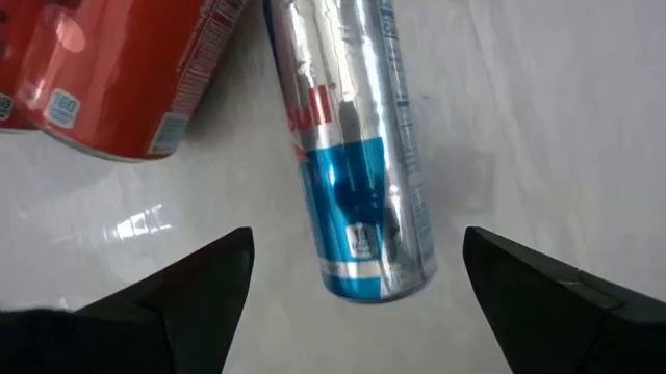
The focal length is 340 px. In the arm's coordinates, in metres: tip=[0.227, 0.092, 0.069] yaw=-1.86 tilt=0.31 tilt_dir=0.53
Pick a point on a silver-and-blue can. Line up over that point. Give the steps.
Silver-and-blue can: at (354, 156)
Where the gripper would land: (373, 222)
Offset right in the picture ≈ -0.008 m
Offset up in the picture ≈ 0.026 m
Picture right, in the arm's axes = (cos(yaw), sin(yaw)) = (cos(-1.86), sin(-1.86)) = (-0.285, -0.958)
Picture up, in the arm's axes = (-sin(yaw), cos(yaw)) = (0.958, -0.285)
Move = offset right × picture right + offset up × picture up = -0.008 × (-0.285, -0.958) + 0.026 × (0.958, -0.285) = (0.027, 0.000) m
New position = tip + move = (0.227, 0.092) + (0.027, 0.000) = (0.254, 0.092) m
Distance to move = √(0.027² + 0.000²) = 0.027 m
Already lined up (within 0.02 m)? 0.027 ≥ 0.02, so no
